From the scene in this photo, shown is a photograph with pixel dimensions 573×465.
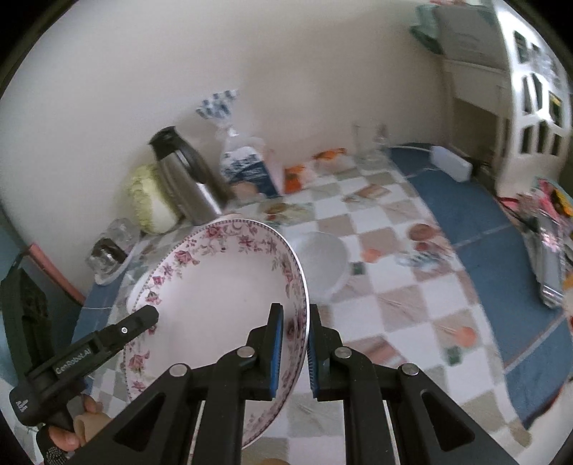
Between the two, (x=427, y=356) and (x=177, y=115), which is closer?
(x=427, y=356)

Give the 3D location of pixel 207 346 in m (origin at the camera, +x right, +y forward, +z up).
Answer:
(-0.067, 0.158, -0.077)

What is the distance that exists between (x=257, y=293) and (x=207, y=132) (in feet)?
1.766

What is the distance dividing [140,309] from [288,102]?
1.772ft

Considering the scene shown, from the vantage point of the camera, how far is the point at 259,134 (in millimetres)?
522

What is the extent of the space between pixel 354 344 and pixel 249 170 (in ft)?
1.355

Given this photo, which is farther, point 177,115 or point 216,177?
point 216,177

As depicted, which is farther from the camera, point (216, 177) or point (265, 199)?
point (216, 177)

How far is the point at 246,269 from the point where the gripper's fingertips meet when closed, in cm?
6.3

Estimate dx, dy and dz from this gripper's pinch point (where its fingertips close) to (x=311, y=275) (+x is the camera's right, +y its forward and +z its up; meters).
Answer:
(0.029, 0.193, 0.001)

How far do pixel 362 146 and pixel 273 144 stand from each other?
23.8 centimetres

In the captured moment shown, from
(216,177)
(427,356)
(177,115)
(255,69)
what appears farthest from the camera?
(216,177)

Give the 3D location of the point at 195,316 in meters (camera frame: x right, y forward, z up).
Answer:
(-0.084, 0.176, -0.057)

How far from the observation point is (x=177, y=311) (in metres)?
0.186

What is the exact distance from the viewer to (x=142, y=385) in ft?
0.431

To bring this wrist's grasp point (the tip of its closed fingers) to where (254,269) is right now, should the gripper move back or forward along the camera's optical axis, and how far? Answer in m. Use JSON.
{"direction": "forward", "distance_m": 0.040}

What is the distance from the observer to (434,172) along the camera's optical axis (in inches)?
16.58

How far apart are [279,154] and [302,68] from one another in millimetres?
254

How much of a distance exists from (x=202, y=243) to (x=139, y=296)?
0.287 feet

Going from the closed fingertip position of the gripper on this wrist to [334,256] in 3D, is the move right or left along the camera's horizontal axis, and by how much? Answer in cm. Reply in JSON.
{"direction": "right", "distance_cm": 6.1}

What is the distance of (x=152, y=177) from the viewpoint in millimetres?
488

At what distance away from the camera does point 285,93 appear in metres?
0.444

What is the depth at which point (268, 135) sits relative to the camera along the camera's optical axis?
526mm

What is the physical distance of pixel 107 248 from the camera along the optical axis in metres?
0.530

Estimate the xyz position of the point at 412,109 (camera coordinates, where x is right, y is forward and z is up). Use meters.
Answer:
(0.340, 0.448, 0.398)

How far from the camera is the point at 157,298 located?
7.43 inches

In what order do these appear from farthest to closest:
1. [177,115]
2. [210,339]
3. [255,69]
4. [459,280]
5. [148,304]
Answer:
[177,115] > [255,69] > [459,280] > [148,304] > [210,339]
